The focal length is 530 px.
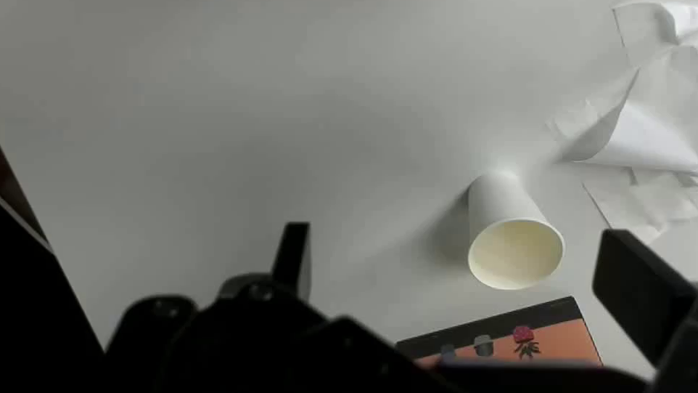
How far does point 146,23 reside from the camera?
506mm

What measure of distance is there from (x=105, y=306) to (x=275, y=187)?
1.021ft

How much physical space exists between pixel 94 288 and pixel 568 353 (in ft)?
1.941

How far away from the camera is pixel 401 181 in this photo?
0.589 m

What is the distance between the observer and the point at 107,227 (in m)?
0.643

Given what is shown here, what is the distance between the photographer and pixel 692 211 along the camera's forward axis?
0.587 m

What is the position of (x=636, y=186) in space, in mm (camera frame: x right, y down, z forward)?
(312, -11, 574)

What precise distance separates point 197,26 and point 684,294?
479mm

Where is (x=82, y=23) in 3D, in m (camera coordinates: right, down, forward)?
(-0.255, -0.165, 0.509)

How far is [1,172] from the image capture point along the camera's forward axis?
1330 millimetres

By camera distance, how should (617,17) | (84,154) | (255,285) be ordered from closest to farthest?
(255,285)
(617,17)
(84,154)

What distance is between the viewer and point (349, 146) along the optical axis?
0.568m

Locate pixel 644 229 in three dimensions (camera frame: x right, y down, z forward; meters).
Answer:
(0.336, 0.037, 0.603)

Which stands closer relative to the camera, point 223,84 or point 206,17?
point 206,17

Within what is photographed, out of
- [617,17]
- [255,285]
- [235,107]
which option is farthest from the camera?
[235,107]

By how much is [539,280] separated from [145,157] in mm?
433

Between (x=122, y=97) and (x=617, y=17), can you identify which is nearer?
(x=617, y=17)

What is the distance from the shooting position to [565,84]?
518 mm

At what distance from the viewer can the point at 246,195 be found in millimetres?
609

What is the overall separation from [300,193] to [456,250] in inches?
7.82

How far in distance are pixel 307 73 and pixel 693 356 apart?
472 millimetres

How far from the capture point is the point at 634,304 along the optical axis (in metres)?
0.139

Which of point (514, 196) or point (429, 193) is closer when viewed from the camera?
point (514, 196)
